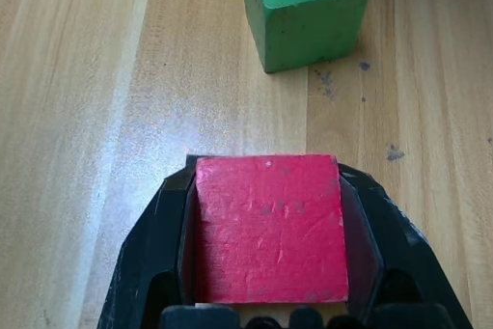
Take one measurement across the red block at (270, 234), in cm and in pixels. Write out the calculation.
Actual size ≈ 4.0 cm
Endpoints: (269, 156), (272, 303)
Apparent size = √((272 - 269)² + (303 - 156)²) = 147 px
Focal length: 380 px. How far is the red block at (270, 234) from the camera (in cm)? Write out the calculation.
Depth = focal length · actual size / apparent size = 380 · 4.0 / 147 = 10.3 cm
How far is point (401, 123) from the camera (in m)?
0.157
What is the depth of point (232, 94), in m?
0.169
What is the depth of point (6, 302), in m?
0.143
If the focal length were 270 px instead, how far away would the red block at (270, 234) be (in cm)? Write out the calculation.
Depth = focal length · actual size / apparent size = 270 · 4.0 / 147 = 7.3 cm
